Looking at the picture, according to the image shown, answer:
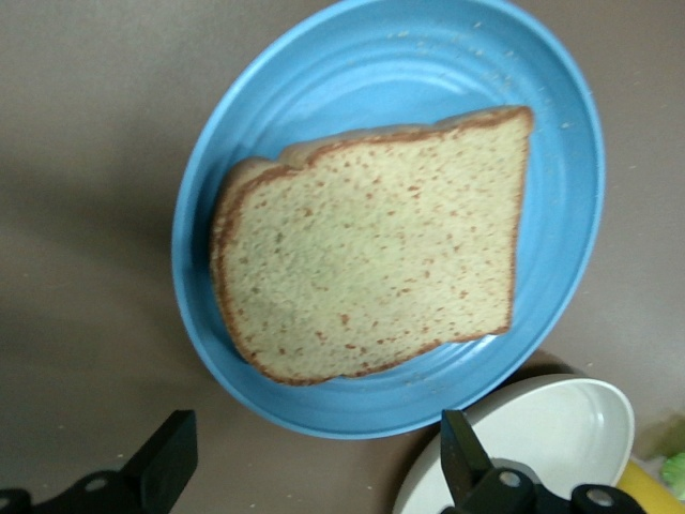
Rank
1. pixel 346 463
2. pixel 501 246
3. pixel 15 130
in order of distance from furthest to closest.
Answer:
pixel 346 463 → pixel 501 246 → pixel 15 130

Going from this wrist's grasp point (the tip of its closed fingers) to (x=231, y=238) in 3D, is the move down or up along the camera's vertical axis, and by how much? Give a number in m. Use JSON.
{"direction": "up", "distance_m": 0.071}

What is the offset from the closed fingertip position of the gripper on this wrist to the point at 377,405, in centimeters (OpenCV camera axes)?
(2.7, 1.4, 5.5)

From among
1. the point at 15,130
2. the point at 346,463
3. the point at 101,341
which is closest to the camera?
the point at 15,130

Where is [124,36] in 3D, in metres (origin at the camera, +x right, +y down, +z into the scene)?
(-0.074, -0.075, 0.138)

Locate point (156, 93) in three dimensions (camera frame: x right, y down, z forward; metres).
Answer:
(-0.068, -0.060, 0.147)

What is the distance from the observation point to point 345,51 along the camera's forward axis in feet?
0.503

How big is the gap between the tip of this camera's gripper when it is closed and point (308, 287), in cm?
5.2

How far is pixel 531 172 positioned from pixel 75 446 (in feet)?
0.828

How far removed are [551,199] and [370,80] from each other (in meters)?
0.114

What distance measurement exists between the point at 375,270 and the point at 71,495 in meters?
0.122

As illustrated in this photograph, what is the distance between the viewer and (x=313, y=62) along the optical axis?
0.149 meters

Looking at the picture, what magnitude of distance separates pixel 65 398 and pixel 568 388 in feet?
0.966

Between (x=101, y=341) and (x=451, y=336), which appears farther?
(x=451, y=336)

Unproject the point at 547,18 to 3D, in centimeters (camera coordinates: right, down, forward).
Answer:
(9.2, -11.1, 18.7)

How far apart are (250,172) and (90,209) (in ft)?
0.210

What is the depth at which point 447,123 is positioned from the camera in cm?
17.3

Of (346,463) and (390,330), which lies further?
(346,463)

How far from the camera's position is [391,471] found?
271mm

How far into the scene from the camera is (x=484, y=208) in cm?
18.3

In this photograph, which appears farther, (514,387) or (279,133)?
(514,387)

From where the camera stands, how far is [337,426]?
0.208 m

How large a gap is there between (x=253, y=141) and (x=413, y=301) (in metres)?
0.098

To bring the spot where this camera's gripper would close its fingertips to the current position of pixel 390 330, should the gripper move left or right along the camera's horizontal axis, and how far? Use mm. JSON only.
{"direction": "right", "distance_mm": 31}

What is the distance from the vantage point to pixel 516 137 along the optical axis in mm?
176

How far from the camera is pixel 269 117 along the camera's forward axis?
0.152 metres

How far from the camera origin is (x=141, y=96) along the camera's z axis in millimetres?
146
